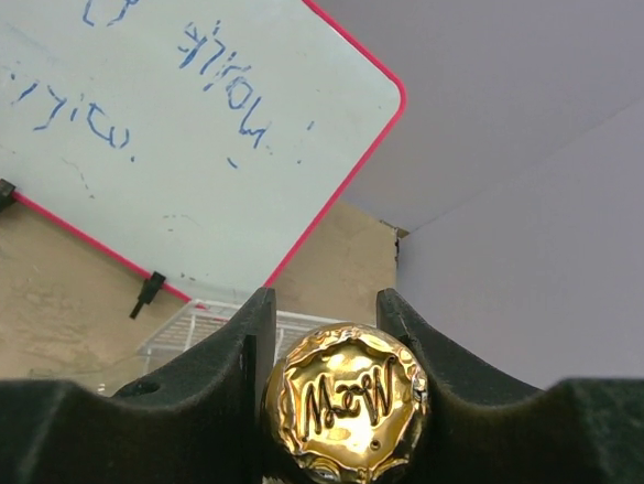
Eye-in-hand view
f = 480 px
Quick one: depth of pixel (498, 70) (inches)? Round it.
21 in

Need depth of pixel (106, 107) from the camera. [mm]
423 mm

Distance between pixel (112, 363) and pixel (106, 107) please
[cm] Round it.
23 cm

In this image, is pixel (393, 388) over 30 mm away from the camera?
yes

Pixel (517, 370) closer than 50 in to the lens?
yes

